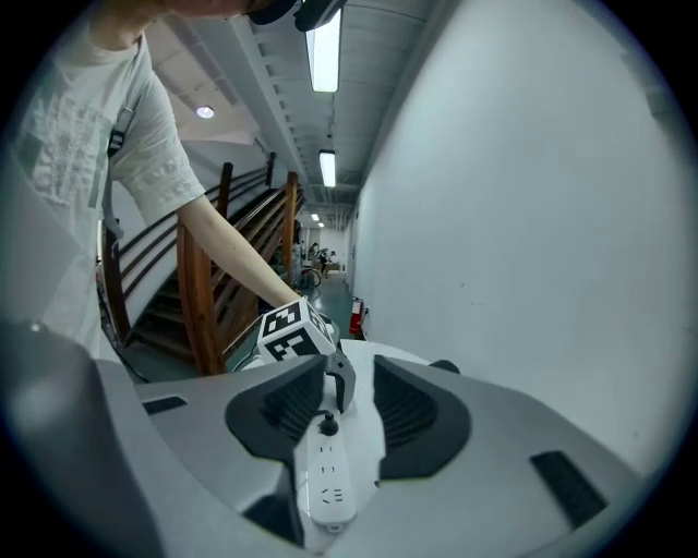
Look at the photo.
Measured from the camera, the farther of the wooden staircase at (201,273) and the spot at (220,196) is the spot at (220,196).
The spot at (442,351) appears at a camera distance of 48.5 centimeters.
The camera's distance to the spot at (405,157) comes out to 86.0 centimeters.
